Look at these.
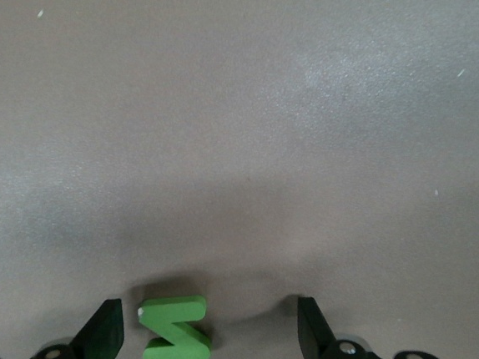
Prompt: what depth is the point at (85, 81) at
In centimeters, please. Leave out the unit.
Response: 14.6

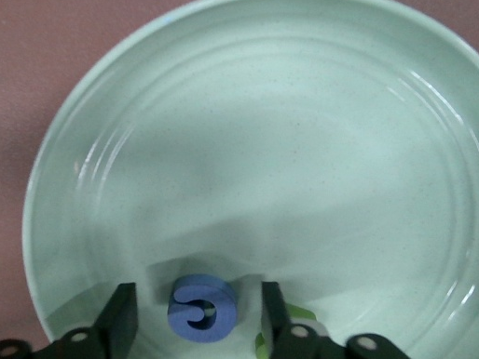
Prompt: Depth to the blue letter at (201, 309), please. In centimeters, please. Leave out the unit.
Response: 16.1

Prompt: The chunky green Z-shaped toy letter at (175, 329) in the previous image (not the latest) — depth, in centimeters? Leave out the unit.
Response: 14.5

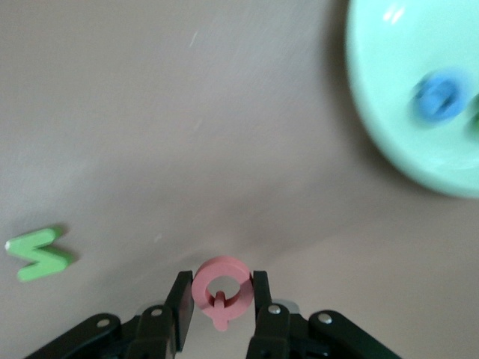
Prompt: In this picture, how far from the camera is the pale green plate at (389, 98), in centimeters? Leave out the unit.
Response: 19.0

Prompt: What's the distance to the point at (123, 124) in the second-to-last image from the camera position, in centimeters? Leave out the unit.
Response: 14.0

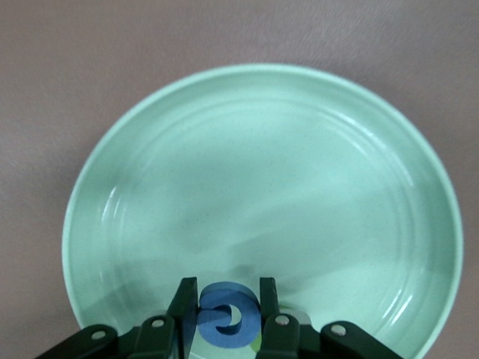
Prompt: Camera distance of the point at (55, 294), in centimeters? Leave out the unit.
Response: 19.6

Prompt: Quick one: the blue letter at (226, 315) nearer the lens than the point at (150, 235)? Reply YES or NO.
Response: YES

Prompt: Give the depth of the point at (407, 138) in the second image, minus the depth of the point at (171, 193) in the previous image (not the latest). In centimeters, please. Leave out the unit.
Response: -4.6

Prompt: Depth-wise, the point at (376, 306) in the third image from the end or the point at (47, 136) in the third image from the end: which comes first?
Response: point at (47, 136) in the third image from the end

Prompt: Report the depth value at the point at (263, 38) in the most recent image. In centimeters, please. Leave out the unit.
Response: 16.1

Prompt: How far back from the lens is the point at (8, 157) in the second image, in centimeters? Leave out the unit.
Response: 14.9

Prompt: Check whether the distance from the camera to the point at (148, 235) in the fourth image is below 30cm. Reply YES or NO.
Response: YES

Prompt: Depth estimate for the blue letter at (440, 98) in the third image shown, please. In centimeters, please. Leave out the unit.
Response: 18.9

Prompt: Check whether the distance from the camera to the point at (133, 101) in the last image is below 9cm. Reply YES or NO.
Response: NO

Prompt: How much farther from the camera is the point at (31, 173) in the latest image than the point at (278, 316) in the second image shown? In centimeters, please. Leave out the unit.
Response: 5.2

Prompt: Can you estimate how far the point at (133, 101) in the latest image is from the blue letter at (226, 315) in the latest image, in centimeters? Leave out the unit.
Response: 11.6

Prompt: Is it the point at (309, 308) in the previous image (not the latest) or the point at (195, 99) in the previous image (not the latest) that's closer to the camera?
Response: point at (195, 99) in the previous image (not the latest)

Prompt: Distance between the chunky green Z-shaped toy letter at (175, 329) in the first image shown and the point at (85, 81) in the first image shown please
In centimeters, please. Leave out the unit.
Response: 12.1

